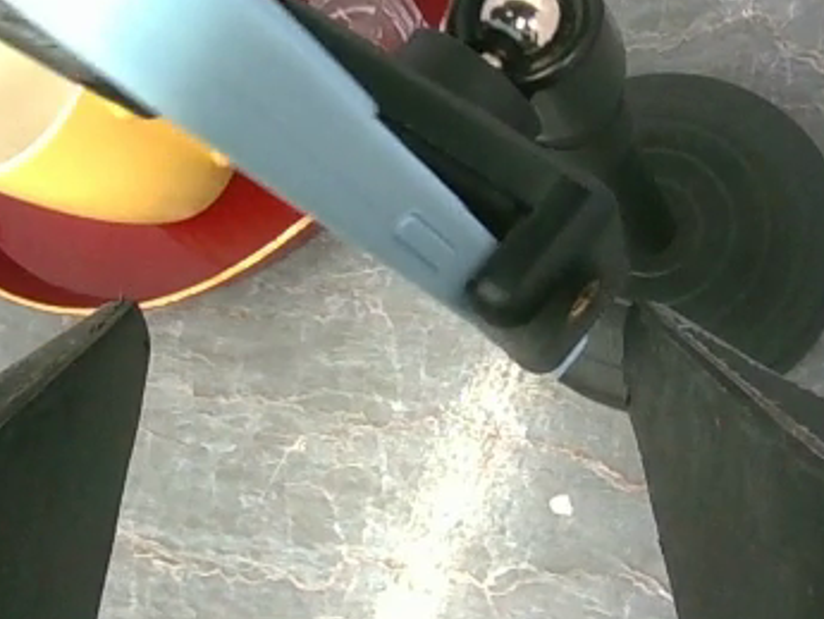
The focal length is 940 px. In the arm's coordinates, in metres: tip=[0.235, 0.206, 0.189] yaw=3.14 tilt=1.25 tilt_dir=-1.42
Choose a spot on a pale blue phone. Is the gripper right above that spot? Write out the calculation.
Pale blue phone: at (151, 1)
Where the gripper would land: (610, 427)
Error right in the picture: about 0.020 m (measured in the arm's xy plane; from this camera angle, the point appears left of the landing spot)
Error up in the picture: about 0.006 m
Picture right, in the arm's axes = (cos(yaw), sin(yaw)) = (cos(3.14), sin(3.14)) = (-1.000, 0.002)
Picture up, in the arm's axes = (-sin(yaw), cos(yaw)) = (-0.002, -1.000)
Move = error right * picture right + error up * picture up = 0.020 * (-1.000, 0.002) + 0.006 * (-0.002, -1.000) = (-0.020, -0.006) m
New position = tip + move = (0.235, 0.206) + (-0.020, -0.006) = (0.215, 0.200) m
Length of the move = sqrt((-0.020)^2 + (-0.006)^2) = 0.021 m
Lined up (within 0.02 m)? 0.021 >= 0.02, so no
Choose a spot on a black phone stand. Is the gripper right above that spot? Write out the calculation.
Black phone stand: at (724, 216)
Where the gripper would land: (610, 427)
Error right in the picture: about 0.044 m
Error up in the picture: about 0.060 m
Picture right, in the arm's axes = (cos(yaw), sin(yaw)) = (cos(3.14), sin(3.14)) = (-1.000, 0.002)
Picture up, in the arm's axes = (-sin(yaw), cos(yaw)) = (-0.002, -1.000)
Move = error right * picture right + error up * picture up = 0.044 * (-1.000, 0.002) + 0.060 * (-0.002, -1.000) = (-0.044, -0.060) m
New position = tip + move = (0.235, 0.206) + (-0.044, -0.060) = (0.191, 0.146) m
Length of the move = sqrt((-0.044)^2 + (-0.060)^2) = 0.074 m
Lined up (within 0.02 m)? 0.074 >= 0.02, so no
